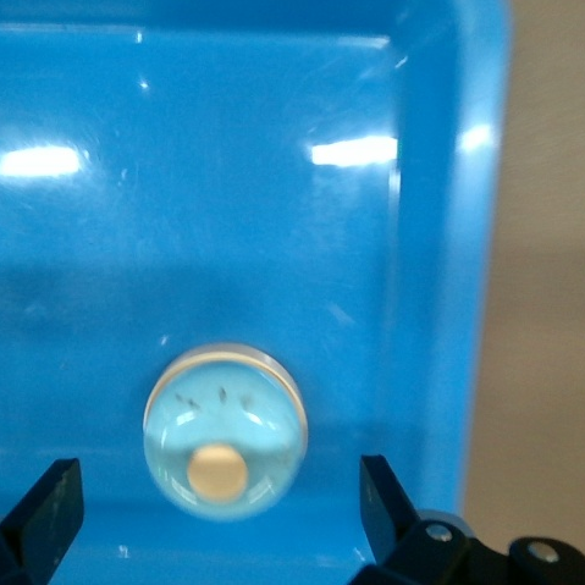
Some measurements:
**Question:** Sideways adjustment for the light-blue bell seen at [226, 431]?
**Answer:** 2 mm to the right

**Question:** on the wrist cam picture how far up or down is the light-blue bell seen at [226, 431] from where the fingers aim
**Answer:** 12 mm up

